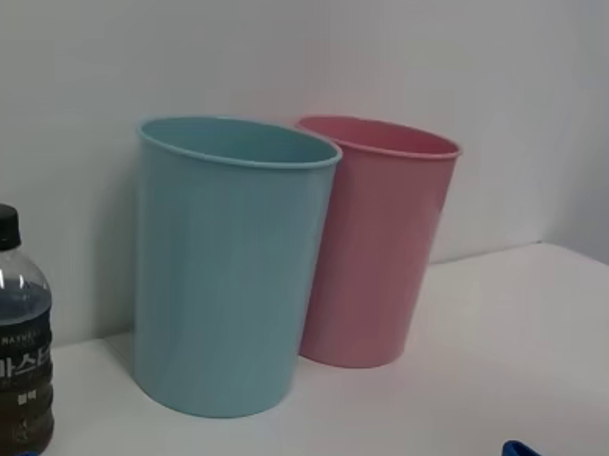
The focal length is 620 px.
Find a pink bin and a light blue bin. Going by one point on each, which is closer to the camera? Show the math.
Pink bin: at (388, 197), depth ≈ 53.9 cm
Light blue bin: at (228, 242), depth ≈ 44.8 cm
Comparison: 44.8 < 53.9
Closer: light blue bin
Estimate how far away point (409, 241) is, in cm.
57.0
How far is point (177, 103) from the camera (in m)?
0.560
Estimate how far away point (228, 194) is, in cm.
43.0
